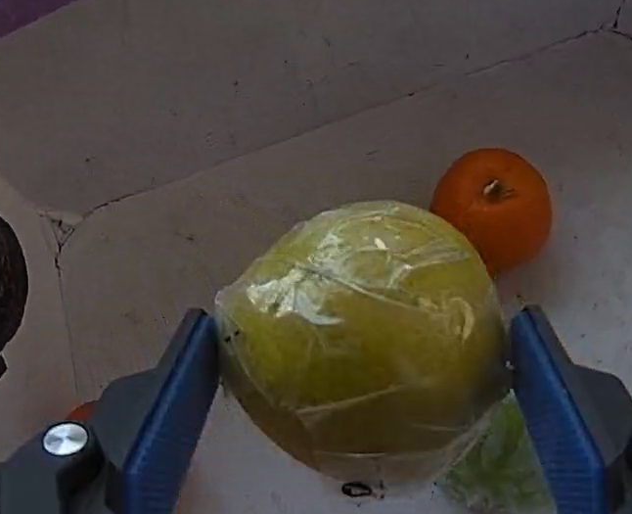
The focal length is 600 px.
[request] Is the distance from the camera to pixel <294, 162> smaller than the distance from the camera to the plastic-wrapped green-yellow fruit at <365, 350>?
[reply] No.
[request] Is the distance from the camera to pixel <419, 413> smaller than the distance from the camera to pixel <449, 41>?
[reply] Yes.
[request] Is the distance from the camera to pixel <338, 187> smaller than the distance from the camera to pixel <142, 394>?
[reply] No.
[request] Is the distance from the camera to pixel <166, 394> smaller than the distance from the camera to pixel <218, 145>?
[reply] Yes.
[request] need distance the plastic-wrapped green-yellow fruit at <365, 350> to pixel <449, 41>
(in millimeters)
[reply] 180
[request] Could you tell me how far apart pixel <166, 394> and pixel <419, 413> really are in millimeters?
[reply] 42
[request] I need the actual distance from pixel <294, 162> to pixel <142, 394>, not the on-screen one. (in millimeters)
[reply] 170
